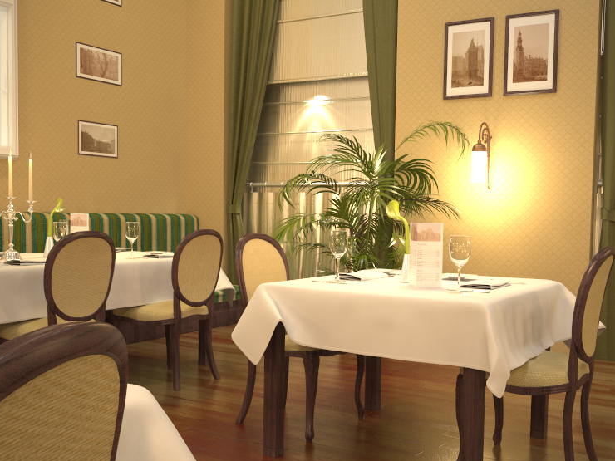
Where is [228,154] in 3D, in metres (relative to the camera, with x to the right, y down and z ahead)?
(-0.76, -0.75, 7.31)

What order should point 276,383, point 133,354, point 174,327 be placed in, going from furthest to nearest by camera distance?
1. point 133,354
2. point 174,327
3. point 276,383

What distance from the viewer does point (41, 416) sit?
2.33 ft

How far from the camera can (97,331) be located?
75 cm

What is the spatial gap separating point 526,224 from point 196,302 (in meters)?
2.69

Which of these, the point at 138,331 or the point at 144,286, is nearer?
the point at 144,286

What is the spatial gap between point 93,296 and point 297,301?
1.38 m

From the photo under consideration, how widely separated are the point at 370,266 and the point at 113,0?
3418mm

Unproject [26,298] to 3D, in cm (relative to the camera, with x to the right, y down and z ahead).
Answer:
(-143, 35, 384)

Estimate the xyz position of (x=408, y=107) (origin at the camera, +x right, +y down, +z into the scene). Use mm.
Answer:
(852, -1035, 6212)

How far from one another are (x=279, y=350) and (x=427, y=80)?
3.60 m

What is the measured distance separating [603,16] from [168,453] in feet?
17.4

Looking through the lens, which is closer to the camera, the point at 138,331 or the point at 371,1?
the point at 138,331

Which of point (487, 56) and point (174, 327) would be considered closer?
point (174, 327)

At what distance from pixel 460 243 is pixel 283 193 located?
2952 millimetres

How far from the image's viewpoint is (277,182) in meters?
7.25

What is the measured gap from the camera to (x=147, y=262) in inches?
180

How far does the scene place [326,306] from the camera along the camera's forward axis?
2958 mm

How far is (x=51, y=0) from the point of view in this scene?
6.21m

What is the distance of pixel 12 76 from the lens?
586 cm

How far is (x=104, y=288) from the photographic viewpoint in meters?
3.96

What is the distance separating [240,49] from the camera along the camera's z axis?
7.22 m

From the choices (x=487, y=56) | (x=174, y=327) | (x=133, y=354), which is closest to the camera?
(x=174, y=327)
